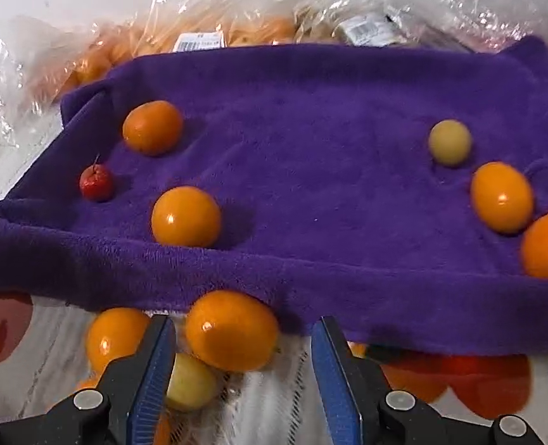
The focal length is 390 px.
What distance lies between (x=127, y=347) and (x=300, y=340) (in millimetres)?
70

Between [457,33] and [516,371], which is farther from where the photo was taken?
[457,33]

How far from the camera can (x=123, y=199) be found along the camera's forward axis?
8.97 inches

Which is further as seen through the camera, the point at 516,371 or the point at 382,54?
the point at 382,54

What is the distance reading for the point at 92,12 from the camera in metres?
0.41

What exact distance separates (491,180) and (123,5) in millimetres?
447

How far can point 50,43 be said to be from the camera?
0.32m

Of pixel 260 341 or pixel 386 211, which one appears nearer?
pixel 260 341

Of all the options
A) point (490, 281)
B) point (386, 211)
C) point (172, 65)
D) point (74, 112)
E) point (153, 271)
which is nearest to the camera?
point (490, 281)

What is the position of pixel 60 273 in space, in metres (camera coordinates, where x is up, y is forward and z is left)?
(-0.025, 0.172, 0.105)

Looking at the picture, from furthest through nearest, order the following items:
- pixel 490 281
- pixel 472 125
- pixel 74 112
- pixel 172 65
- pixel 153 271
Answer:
pixel 172 65
pixel 74 112
pixel 472 125
pixel 153 271
pixel 490 281

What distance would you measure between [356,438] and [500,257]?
0.426ft

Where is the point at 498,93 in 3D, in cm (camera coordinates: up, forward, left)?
(9.4, 24.1, -16.6)

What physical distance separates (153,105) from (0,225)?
126 mm

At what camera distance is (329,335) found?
0.10 m

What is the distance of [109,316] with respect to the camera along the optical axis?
0.473ft

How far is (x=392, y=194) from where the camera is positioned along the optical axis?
203 millimetres

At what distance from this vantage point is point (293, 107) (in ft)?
0.90

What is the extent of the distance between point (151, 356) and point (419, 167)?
0.18 metres

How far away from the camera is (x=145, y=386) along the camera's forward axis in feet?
0.27

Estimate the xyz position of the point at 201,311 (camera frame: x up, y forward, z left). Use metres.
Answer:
(-0.034, 0.142, 0.027)

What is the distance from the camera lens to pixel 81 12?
41.1cm
